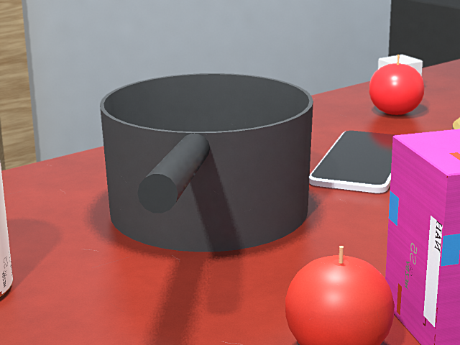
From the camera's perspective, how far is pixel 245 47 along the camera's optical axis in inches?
122.77

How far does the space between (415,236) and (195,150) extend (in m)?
0.151

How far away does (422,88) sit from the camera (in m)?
0.992

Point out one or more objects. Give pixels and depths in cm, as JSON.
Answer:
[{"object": "pot", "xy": [233, 174], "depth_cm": 66.9}]

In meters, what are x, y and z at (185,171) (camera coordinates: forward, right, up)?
(0.532, -0.026, 0.001)

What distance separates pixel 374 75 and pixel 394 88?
0.033m

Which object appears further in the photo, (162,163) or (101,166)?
(101,166)

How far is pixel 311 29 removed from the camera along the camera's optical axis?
315.7 cm

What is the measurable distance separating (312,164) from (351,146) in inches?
1.91

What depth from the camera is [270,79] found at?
2.595 feet

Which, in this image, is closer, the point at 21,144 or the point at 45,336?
the point at 45,336

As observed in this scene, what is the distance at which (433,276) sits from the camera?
53.5 centimetres

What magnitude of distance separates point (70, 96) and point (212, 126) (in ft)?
7.427

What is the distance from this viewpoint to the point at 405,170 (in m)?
0.559

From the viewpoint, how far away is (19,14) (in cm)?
278.3

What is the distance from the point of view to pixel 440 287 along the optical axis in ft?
1.740

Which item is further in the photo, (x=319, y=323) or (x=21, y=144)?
(x=21, y=144)

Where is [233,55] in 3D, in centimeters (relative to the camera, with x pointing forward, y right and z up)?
(311.7, 1.1, 39.8)
